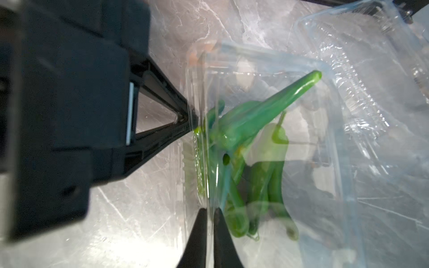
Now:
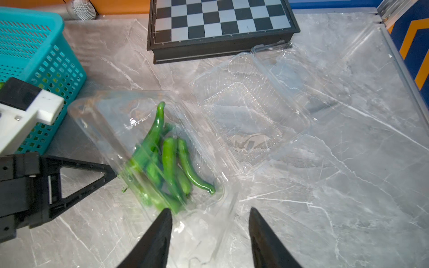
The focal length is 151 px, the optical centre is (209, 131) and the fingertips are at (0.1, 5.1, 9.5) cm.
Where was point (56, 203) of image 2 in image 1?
[132, 146]
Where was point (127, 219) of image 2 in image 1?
[184, 189]
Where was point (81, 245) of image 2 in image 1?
[113, 211]
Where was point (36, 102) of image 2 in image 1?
out of view
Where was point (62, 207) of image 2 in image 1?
[137, 156]
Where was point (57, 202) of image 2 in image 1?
[133, 144]
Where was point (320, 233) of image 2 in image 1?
out of view
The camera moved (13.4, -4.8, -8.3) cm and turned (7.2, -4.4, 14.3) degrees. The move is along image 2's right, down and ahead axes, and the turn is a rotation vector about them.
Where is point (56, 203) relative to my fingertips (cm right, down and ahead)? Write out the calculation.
Match in image 1: (132, 146)
Lens distortion: small
With the camera's turn undone = (132, 146) rotated by (-7.2, 4.4, -14.3) degrees = (152, 182)
Shift in x = 152 - 56 = 96 px
Pixels from centre = 152 - 209 = -57 px
Depth = (focal length · move right - pixels from centre · move ahead) / shift = (151 · 13.4 - (-57) · (-8.3)) / 96 = (2023.4 - 473.1) / 96 = 1550.3 / 96 = 16.1 cm
Right of the camera ≈ -16.5 cm
Down from the camera ≈ 7.3 cm
Offset = (right, down, depth) - fingertips = (-16.5, 7.3, 16.1) - (0.1, 5.1, 9.5) = (-16.6, 2.2, 6.6) cm
Is that point where the fingertips would close? no
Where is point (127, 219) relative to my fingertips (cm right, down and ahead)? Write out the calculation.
Match in image 1: (184, 189)
Lens distortion: small
With the camera's turn undone = (184, 189) rotated by (-7.2, 4.4, -14.3) degrees = (213, 215)
Shift in x = 213 - 127 = 86 px
Pixels from centre = 213 - 209 = 4 px
Depth = (focal length · move right - pixels from centre · move ahead) / shift = (151 · 13.4 - 4 · (-8.3)) / 86 = (2023.4 - (-33.2)) / 86 = 2056.6 / 86 = 23.9 cm
Right of the camera ≈ -13.2 cm
Down from the camera ≈ 13.2 cm
Offset = (right, down, depth) - fingertips = (-13.2, 13.2, 23.9) - (0.1, 5.1, 9.5) = (-13.3, 8.1, 14.4) cm
Is that point where the fingertips would close? no
